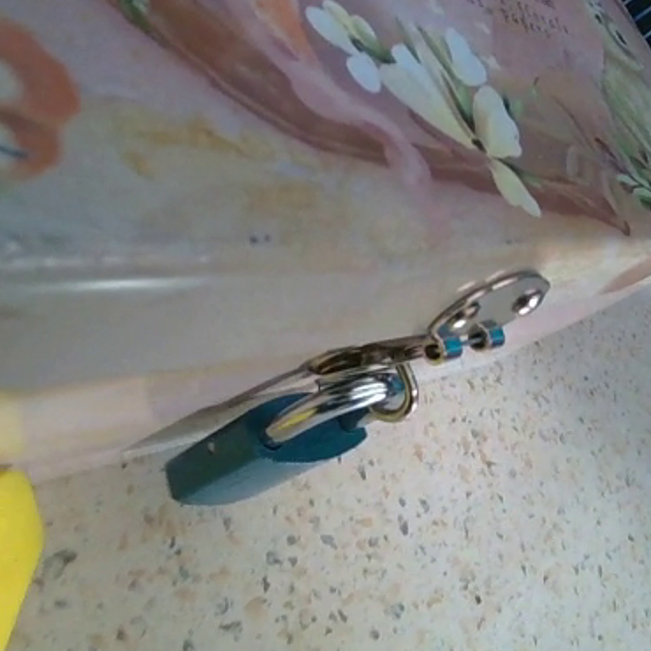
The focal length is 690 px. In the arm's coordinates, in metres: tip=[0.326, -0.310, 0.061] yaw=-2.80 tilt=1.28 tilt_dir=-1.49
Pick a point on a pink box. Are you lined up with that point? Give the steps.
Pink box: pixel (240, 104)
Where the gripper would land if it went straight down: (187, 585)
Offset right in the image ≈ -0.046 m (measured parallel to the ground, though from here the point appears right of the landing spot)
Offset up in the image ≈ 0.013 m
Image right, in the arm's axes = (cos(yaw), sin(yaw)) = (cos(-2.80), sin(-2.80)) = (-0.942, -0.335)
Image up, in the arm's axes = (-sin(yaw), cos(yaw)) = (0.335, -0.942)
Move = offset right × image right + offset up × image up = -0.046 × (-0.942, -0.335) + 0.013 × (0.335, -0.942) = (0.048, 0.003) m
New position = tip + move = (0.326, -0.310) + (0.048, 0.003) = (0.374, -0.307) m
Distance to move = √(0.048² + 0.003²) = 0.048 m
Lined up (within 0.02 m)? 0.048 ≥ 0.02, so no
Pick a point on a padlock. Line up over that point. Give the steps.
Padlock: pixel (250, 451)
Where the gripper would land if it went straight down: (187, 585)
Offset right in the image ≈ -0.013 m (measured parallel to the ground, though from here the point appears right of the landing spot)
Offset up in the image ≈ 0.008 m
Image right, in the arm's axes = (cos(yaw), sin(yaw)) = (cos(-2.80), sin(-2.80)) = (-0.942, -0.335)
Image up, in the arm's axes = (-sin(yaw), cos(yaw)) = (0.335, -0.942)
Move = offset right × image right + offset up × image up = -0.013 × (-0.942, -0.335) + 0.008 × (0.335, -0.942) = (0.015, -0.003) m
New position = tip + move = (0.326, -0.310) + (0.015, -0.003) = (0.341, -0.313) m
Distance to move = √(0.015² + (-0.003)²) = 0.015 m
Lined up before moving (within 0.02 m)? 0.015 < 0.02, so yes
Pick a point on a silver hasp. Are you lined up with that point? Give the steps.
Silver hasp: pixel (493, 305)
Where the gripper would land if it went straight down: (187, 585)
Offset right in the image ≈ -0.003 m
Offset up in the image ≈ 0.018 m
Image right, in the arm's axes = (cos(yaw), sin(yaw)) = (cos(-2.80), sin(-2.80)) = (-0.942, -0.335)
Image up, in the arm's axes = (-sin(yaw), cos(yaw)) = (0.335, -0.942)
Move = offset right × image right + offset up × image up = -0.003 × (-0.942, -0.335) + 0.018 × (0.335, -0.942) = (0.009, -0.016) m
New position = tip + move = (0.326, -0.310) + (0.009, -0.016) = (0.335, -0.326) m
Distance to move = √(0.009² + (-0.016)²) = 0.018 m
Lined up (within 0.02 m)? 0.018 < 0.02, so yes
